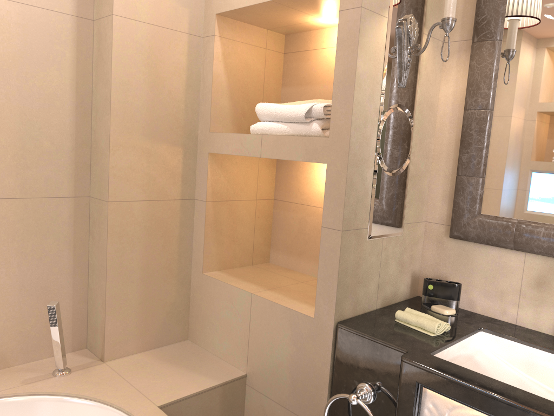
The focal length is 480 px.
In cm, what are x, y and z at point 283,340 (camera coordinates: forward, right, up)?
(162, 2, -45)

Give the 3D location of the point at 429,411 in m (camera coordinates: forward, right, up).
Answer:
(1.22, 0.39, -0.52)

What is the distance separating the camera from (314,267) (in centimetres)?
201

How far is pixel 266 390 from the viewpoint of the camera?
5.55 feet

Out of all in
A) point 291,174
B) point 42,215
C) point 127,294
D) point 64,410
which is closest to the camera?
point 64,410

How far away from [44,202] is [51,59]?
0.50 meters

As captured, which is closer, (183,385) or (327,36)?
(183,385)

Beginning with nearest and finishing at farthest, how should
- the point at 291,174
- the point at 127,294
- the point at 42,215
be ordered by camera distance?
the point at 42,215 → the point at 127,294 → the point at 291,174

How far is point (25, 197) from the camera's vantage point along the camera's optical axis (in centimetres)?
165

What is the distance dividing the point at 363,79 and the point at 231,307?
96 centimetres

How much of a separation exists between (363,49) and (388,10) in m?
0.17

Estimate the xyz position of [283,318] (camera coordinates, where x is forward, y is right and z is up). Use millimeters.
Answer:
(1618, 23, -371)

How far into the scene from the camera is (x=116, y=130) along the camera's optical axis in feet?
5.54

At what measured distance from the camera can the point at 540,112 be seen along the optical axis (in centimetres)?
147

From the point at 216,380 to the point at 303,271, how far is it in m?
0.59

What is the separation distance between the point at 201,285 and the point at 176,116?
0.68m

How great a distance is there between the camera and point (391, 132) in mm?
1528

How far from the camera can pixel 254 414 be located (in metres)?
1.74

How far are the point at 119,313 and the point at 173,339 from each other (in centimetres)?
29

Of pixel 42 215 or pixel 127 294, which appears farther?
pixel 127 294

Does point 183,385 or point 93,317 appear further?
point 93,317

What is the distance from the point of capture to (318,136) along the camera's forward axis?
1.55 m

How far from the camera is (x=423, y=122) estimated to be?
1669mm
